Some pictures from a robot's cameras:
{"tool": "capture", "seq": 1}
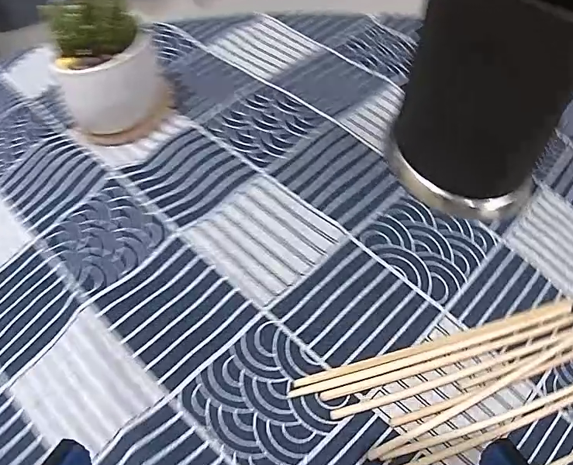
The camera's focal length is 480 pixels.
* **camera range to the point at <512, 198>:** 30.9cm.
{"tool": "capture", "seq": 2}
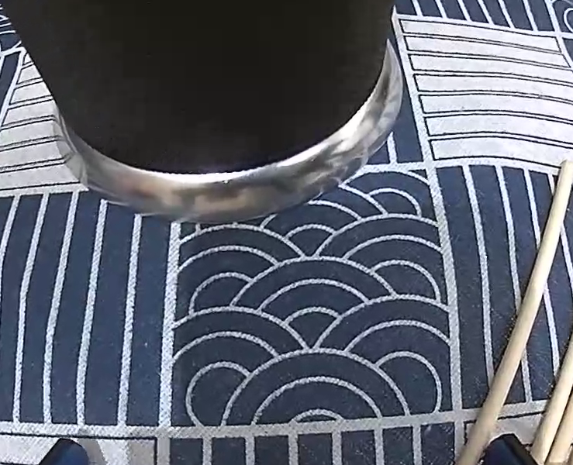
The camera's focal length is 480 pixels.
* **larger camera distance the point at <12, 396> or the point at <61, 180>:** The point at <61, 180>.
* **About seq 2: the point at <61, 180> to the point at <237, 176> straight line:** 6.0cm.
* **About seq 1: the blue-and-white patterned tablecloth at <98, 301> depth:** 27.2cm.
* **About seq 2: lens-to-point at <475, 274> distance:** 12.6cm.
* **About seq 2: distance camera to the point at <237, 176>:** 12.8cm.
